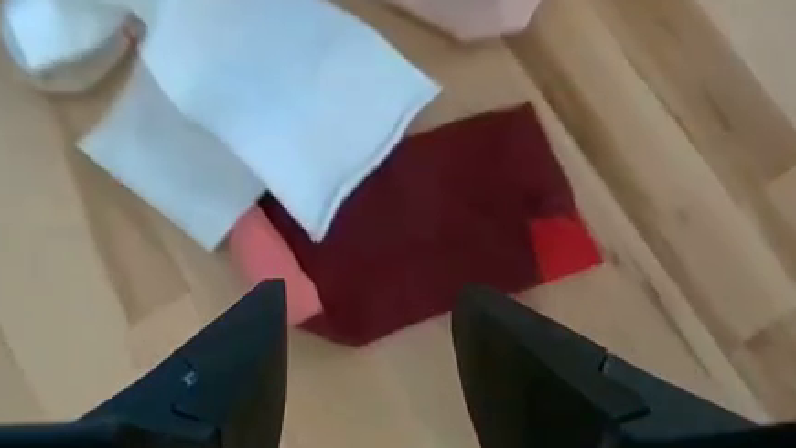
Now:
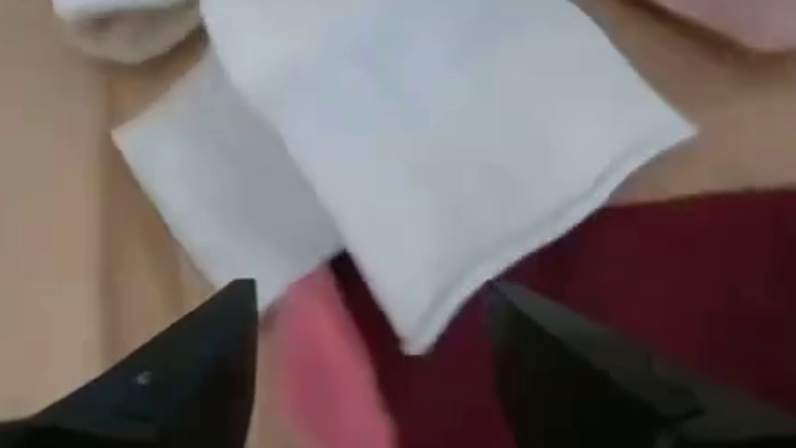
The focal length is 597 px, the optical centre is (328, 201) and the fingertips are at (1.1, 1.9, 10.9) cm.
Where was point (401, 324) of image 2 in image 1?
[308, 227]
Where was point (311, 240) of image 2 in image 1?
[241, 189]
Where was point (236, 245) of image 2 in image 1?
[193, 201]
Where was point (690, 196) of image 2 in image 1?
[443, 125]
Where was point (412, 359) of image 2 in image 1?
[318, 244]
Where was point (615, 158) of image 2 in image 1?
[402, 111]
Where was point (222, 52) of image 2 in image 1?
[160, 81]
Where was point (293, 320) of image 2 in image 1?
[242, 241]
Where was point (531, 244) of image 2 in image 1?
[368, 168]
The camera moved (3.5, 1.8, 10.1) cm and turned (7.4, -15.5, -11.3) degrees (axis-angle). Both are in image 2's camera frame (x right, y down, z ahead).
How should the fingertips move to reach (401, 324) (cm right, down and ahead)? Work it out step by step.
Match in image 1: (308, 227)
Lens distortion: small
Corrected for the turn = (308, 227) rotated by (-7.4, 15.5, 11.3) degrees = (459, 319)
Parallax in x = 459 - 401 = 58 px
Pixels from centre = 459 - 328 = 131 px
Depth = (focal length * move right - pixels from centre * move ahead) / parallax = (597 * 3.5 - 131 * 10.1) / 58 = (2089.5 - 1323.1) / 58 = 766.4 / 58 = 13.2 cm
Right of the camera = (x - centre x) * depth / focal length = (401 - 328) * 13.2 / 597 = 1.6 cm
Down from the camera = (y - centre y) * depth / focal length = (324 - 201) * 13.2 / 597 = 2.7 cm
Offset = (right, down, depth) - fingertips = (1.6, 2.7, 13.2) - (1.1, 1.9, 10.9) = (0.5, 0.8, 2.3) cm
If I closed now, would that point be between the fingertips? no
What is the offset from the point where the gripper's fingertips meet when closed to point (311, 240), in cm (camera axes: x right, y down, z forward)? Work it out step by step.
Match in image 1: (241, 189)
Lens distortion: small
Corrected for the turn = (241, 189) rotated by (-7.4, 15.5, 11.3) degrees = (399, 265)
Parallax in x = 399 - 311 = 88 px
Pixels from centre = 399 - 328 = 71 px
Depth = (focal length * move right - pixels from centre * move ahead) / parallax = (597 * 3.5 - 71 * 10.1) / 88 = (2089.5 - 717.1) / 88 = 1372.4 / 88 = 15.6 cm
Right of the camera = (x - centre x) * depth / focal length = (311 - 328) * 15.6 / 597 = -0.4 cm
Down from the camera = (y - centre y) * depth / focal length = (240 - 201) * 15.6 / 597 = 1.0 cm
Offset = (right, down, depth) - fingertips = (-0.4, 1.0, 15.6) - (1.1, 1.9, 10.9) = (-1.5, -0.9, 4.7) cm
If I closed now, would that point be between the fingertips? no
